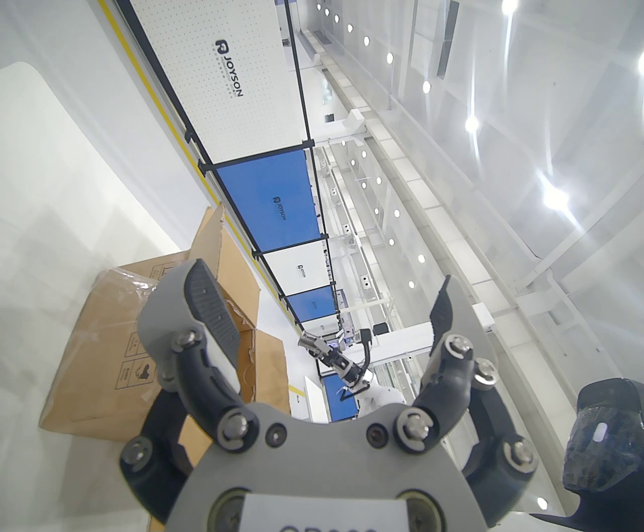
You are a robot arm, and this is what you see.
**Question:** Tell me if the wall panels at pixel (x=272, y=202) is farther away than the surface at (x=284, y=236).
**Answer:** no

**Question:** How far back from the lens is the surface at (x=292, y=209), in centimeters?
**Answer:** ~304.7 centimeters

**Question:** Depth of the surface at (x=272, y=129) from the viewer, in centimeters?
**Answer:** ~224.5 centimeters

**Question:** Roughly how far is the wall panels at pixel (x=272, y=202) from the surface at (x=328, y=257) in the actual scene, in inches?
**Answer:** ~55.9 inches

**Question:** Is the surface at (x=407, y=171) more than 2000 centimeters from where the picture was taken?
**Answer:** no

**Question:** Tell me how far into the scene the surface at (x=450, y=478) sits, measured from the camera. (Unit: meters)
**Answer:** ~0.052 meters

